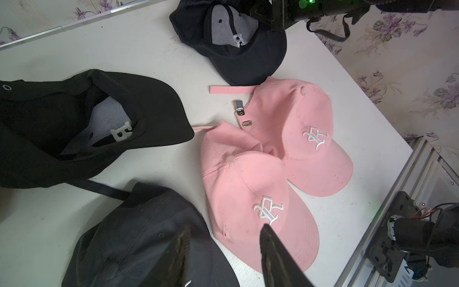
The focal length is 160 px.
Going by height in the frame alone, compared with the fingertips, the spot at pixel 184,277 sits lower.
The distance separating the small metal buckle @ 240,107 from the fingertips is 30 cm.
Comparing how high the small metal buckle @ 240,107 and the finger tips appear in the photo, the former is higher.
